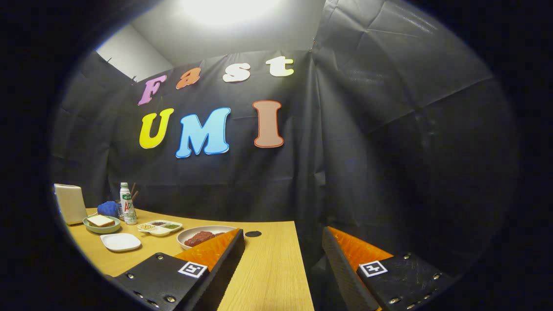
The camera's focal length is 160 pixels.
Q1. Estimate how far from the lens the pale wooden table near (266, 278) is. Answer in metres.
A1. 0.200 metres

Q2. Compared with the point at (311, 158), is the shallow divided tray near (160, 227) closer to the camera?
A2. yes

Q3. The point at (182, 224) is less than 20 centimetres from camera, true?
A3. no

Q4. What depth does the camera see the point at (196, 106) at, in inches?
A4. 35.8 inches

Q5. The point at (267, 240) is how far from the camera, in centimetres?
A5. 40.4 centimetres

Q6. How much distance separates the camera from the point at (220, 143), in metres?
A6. 0.837 metres

